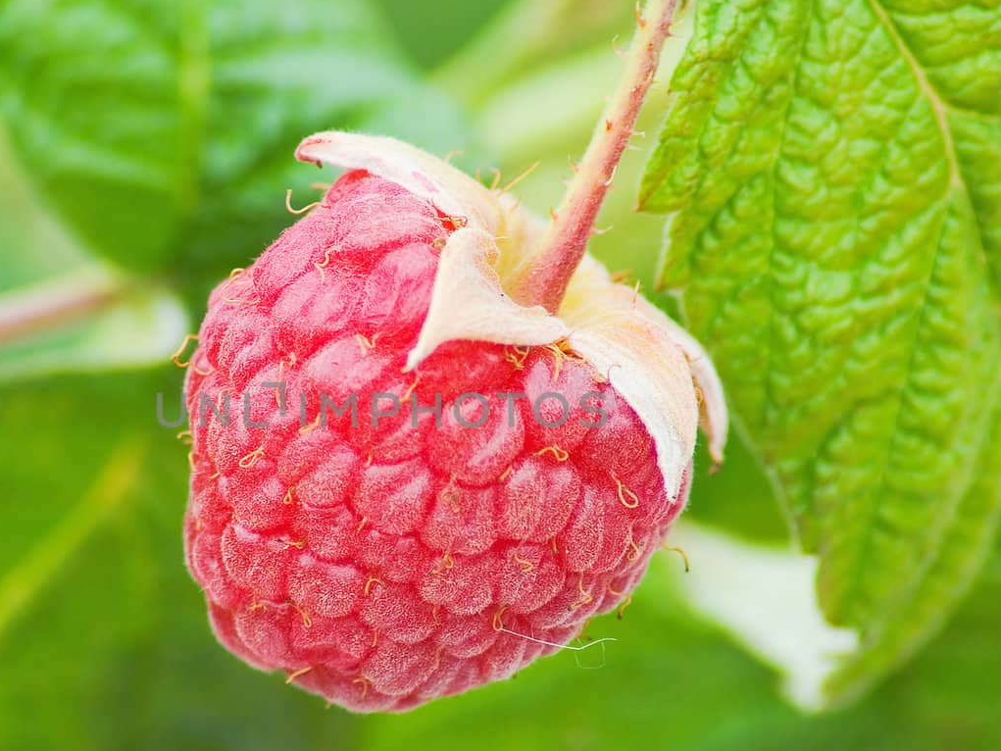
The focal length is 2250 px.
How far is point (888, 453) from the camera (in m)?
0.092
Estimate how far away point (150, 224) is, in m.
0.118
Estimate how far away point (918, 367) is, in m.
0.092
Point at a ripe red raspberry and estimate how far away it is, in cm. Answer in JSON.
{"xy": [425, 451], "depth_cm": 8.1}
